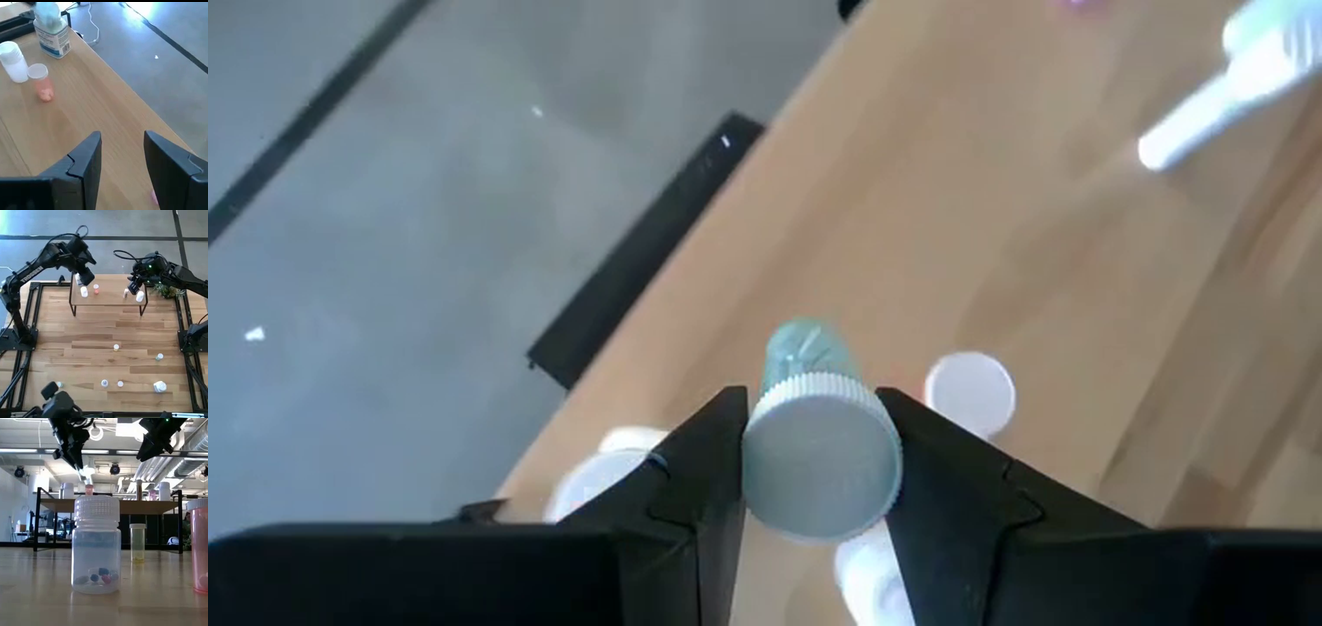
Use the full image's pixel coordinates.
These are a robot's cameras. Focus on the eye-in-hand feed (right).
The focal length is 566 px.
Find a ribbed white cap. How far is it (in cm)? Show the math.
Location: (811, 432)
Edge pixels: (821, 372), (821, 541)
Size in pixels = 541 − 372 = 169 px
Real size ≈ 2.7 cm
Depth = focal length × real size / size in pixels = 566 × 2.7 / 169 = 9.0 cm
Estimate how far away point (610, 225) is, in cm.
131.2
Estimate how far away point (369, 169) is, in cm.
137.4
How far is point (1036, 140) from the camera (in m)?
0.253
